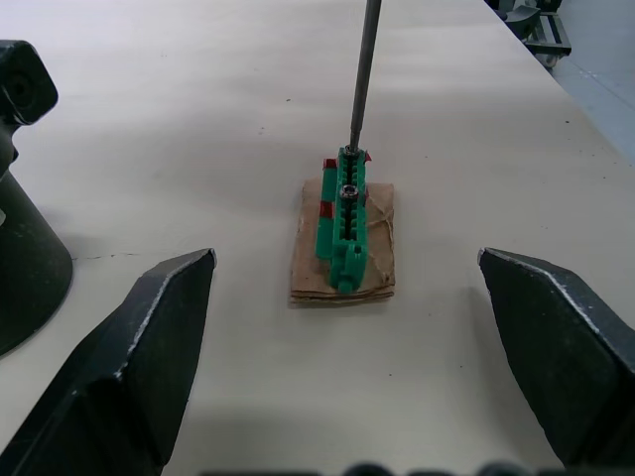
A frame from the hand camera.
> Between point (381, 258) and the small green block near (343, 213), what's the distance? Use a full sentence.
Measured point to point, point (381, 258) and the small green block near (343, 213) are 1.6 cm apart.
> From the camera, how far is the small green block near (343, 213)? Use a full sentence.
The camera sees the small green block near (343, 213) at a depth of 10.0 cm.
> Okay, how far behind point (591, 443) does point (416, 244) sit? Use a full sentence.
Along the depth axis, point (416, 244) lies beyond point (591, 443) by 5.2 cm.
> Please determine how far apart point (375, 246) and point (338, 342) are. Use a full sentence.
A straight line from point (375, 246) to point (338, 342) would be 2.8 cm long.
